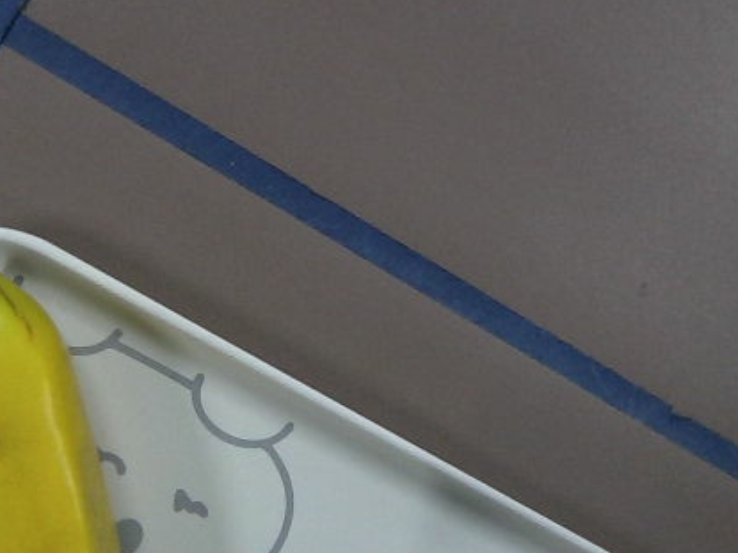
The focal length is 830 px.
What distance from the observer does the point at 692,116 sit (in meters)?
0.27

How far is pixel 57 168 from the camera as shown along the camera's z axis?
0.22 metres

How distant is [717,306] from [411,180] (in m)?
0.11

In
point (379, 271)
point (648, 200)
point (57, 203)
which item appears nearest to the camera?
point (57, 203)

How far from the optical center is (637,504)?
262 millimetres

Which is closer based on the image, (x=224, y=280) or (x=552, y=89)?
(x=224, y=280)

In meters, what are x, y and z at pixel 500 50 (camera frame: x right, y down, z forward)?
(0.040, -0.069, 0.256)

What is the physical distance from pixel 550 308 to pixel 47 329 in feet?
0.48

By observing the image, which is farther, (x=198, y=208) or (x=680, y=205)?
(x=680, y=205)

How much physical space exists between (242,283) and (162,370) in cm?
3.3

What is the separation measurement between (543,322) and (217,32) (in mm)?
130

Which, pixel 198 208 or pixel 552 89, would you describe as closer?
pixel 198 208

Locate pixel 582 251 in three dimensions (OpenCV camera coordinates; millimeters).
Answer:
(67, -8, 260)

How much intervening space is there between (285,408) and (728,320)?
0.15 m

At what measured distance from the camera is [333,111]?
243mm

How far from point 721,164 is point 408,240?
110mm

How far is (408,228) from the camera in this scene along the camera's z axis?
0.25 m

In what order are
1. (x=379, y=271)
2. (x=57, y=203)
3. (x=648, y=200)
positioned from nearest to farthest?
(x=57, y=203) < (x=379, y=271) < (x=648, y=200)

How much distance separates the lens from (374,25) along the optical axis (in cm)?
24.6

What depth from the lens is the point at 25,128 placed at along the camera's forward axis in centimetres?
22.2

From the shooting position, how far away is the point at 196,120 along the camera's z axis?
0.766ft

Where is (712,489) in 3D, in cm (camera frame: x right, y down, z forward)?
(11.0, 6.9, 26.8)

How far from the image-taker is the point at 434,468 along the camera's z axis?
0.24 metres
